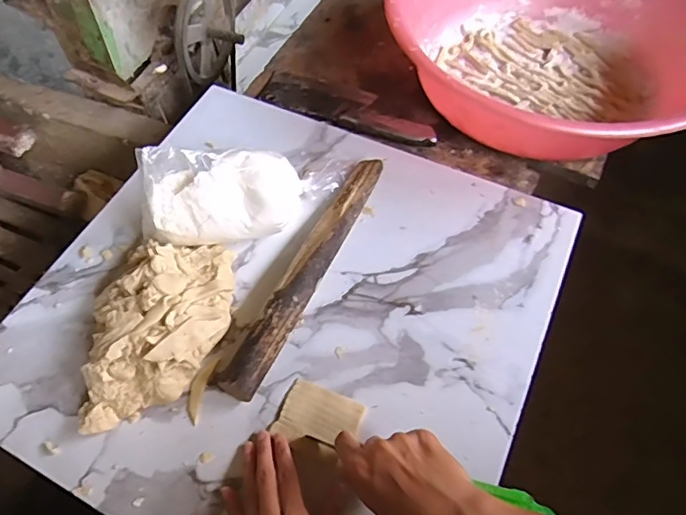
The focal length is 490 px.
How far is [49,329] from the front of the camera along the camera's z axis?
46.9cm

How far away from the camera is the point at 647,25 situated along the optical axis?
2.309ft

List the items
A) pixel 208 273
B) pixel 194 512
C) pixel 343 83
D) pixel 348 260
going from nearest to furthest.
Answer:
pixel 194 512, pixel 208 273, pixel 348 260, pixel 343 83

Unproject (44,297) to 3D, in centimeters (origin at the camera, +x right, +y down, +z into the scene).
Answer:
(-31.8, 4.3, 48.9)

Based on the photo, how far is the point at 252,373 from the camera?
0.427 meters

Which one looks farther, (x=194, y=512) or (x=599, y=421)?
(x=599, y=421)

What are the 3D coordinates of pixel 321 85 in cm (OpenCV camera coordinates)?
(-3.3, -23.7, 69.1)

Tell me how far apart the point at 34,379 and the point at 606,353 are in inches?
66.40

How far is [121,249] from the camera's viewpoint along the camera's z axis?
523 millimetres

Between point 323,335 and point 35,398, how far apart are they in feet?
0.926

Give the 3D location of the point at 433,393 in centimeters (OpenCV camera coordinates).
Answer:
(8.2, 12.8, 45.9)

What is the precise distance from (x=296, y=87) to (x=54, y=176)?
27.58 inches

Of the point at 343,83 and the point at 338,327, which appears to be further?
the point at 343,83

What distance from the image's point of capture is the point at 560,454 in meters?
1.338

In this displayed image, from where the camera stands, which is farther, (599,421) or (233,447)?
(599,421)

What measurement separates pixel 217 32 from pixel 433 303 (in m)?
0.728

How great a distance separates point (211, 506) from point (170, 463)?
0.052m

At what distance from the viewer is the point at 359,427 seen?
433 mm

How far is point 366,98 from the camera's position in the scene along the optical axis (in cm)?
67.4

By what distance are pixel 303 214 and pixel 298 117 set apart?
163 millimetres

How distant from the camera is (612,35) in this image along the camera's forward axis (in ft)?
2.407

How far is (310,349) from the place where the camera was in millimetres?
476

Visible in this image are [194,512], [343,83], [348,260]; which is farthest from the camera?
[343,83]
